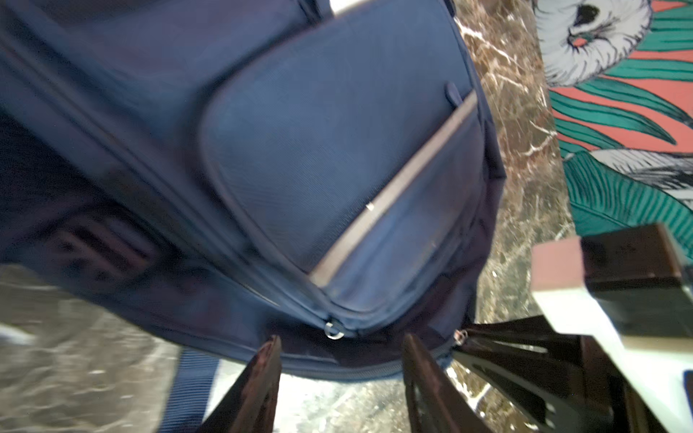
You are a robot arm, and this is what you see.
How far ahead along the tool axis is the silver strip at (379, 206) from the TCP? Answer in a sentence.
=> Looking down the gripper's axis, the fingertips are behind the silver strip at (379, 206) by 8.1 centimeters.
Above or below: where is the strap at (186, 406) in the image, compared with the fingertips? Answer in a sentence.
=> The strap at (186, 406) appears below the fingertips in the image.
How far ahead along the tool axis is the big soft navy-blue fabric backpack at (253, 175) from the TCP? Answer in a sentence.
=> Looking down the gripper's axis, the fingertips are behind the big soft navy-blue fabric backpack at (253, 175) by 5.3 centimeters.
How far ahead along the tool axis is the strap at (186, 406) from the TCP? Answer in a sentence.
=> Looking down the gripper's axis, the fingertips are behind the strap at (186, 406) by 1.9 centimeters.
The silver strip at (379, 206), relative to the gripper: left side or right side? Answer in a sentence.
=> From the hand's current position, the silver strip at (379, 206) is to the right.
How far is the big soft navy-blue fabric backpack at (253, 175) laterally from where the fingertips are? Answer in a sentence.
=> The arm's lateral step to align the jaws with the big soft navy-blue fabric backpack at (253, 175) is 4.3 centimeters left.
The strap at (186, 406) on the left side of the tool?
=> Yes
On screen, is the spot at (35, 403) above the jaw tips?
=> No.
